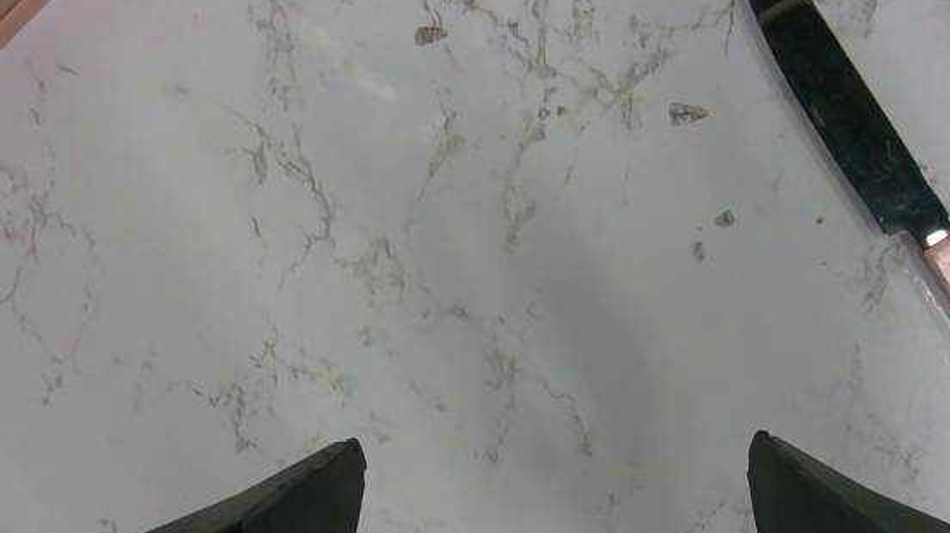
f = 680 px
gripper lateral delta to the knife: 0.086 m to the right
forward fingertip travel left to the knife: 0.091 m
